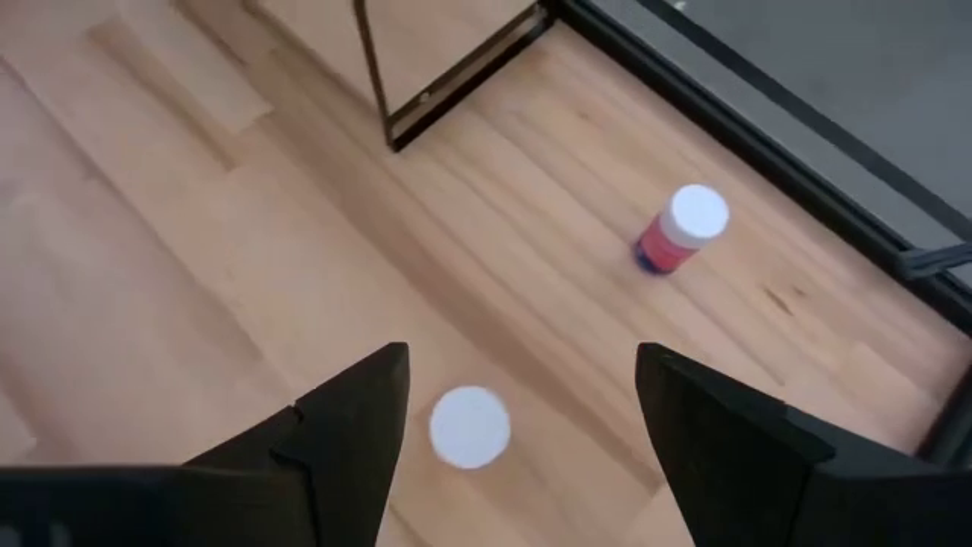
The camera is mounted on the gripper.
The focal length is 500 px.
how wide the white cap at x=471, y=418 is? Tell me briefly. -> About 1.8 inches across.
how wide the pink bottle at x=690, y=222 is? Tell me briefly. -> About 1.3 inches across.
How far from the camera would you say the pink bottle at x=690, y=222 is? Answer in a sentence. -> It's roughly 12.3 inches from the lens.
